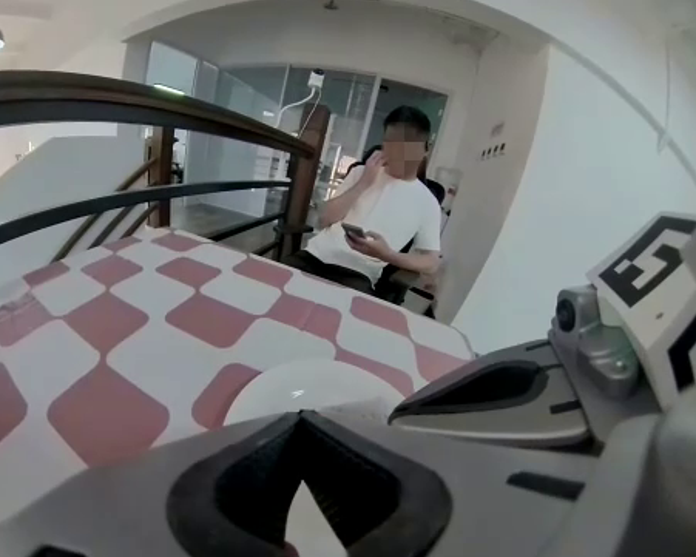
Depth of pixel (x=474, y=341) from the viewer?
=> roughly 1.45 m
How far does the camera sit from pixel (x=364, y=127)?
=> roughly 2.91 m
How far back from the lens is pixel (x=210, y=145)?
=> roughly 3.30 m
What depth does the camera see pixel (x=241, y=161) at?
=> roughly 3.38 m
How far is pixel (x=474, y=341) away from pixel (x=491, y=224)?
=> roughly 0.80 m
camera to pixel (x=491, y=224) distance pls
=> roughly 1.56 m
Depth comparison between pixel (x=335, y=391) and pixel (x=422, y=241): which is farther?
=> pixel (x=422, y=241)
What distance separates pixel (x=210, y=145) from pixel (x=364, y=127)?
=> roughly 2.62 m
